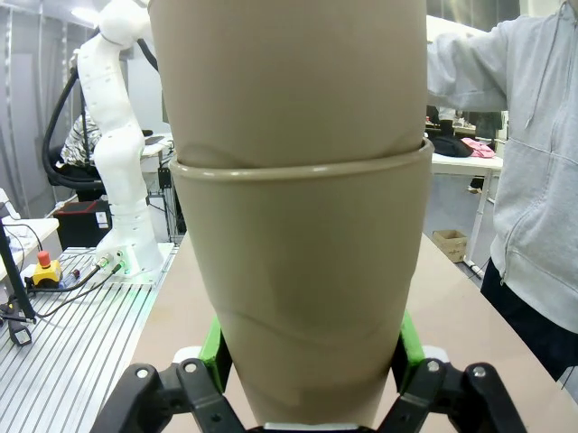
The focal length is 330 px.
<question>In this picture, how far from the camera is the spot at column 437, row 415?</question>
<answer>Around 12.6 inches.</answer>
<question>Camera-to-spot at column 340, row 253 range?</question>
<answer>Around 2.8 inches.</answer>
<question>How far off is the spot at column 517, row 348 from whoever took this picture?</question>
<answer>Around 15.8 inches.</answer>
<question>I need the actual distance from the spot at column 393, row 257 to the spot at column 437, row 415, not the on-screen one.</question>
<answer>Around 14.2 inches.</answer>
